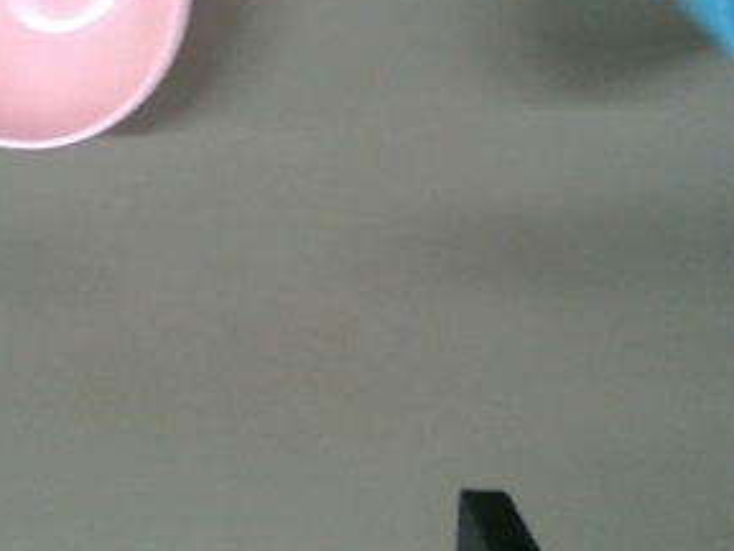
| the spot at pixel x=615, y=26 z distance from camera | 41.8cm. |
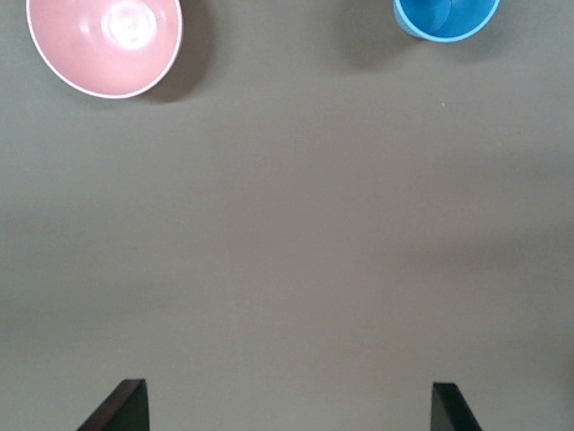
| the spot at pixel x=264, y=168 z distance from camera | 51.2cm. |
